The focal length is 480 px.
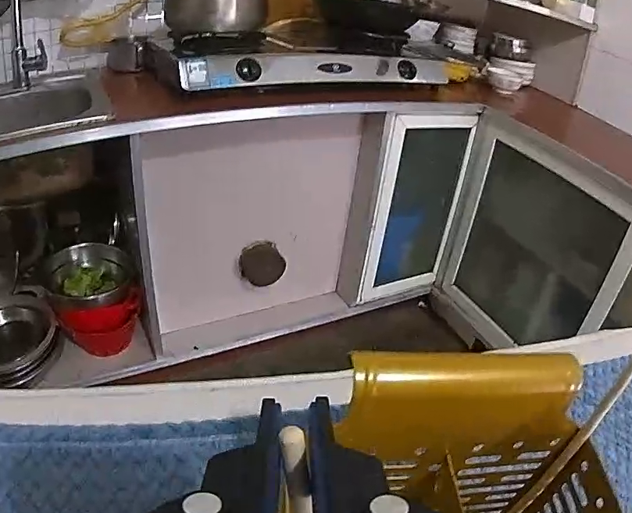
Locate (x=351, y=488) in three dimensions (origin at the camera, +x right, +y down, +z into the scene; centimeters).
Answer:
(0.7, 4.3, 8.2)

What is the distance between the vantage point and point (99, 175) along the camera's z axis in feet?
3.21

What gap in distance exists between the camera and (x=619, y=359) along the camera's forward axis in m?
0.44

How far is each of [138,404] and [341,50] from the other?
39.11 inches

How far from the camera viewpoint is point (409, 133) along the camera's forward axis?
1.18 m

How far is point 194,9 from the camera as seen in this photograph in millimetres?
952

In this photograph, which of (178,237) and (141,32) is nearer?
(178,237)

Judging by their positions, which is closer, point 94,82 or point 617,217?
point 617,217

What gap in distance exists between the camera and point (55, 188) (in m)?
0.89

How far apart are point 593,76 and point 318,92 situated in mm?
1090

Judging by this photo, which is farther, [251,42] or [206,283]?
[206,283]

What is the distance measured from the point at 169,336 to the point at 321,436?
1199mm

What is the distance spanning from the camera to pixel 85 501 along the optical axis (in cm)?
25.9

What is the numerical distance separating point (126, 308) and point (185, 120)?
1.656ft

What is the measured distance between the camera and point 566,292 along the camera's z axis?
3.728 ft

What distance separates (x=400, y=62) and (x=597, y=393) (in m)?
0.96

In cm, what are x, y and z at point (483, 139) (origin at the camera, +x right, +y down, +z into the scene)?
(46.5, -32.9, 125.7)

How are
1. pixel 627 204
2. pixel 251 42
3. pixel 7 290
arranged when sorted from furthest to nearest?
pixel 7 290, pixel 251 42, pixel 627 204

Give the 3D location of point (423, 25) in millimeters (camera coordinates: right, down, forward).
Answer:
(376, -803, 1509)

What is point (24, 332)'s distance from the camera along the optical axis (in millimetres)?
1068

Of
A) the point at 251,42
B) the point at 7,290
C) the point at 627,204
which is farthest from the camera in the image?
the point at 7,290

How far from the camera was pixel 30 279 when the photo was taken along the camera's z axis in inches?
44.26

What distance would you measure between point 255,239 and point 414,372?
105.3 centimetres
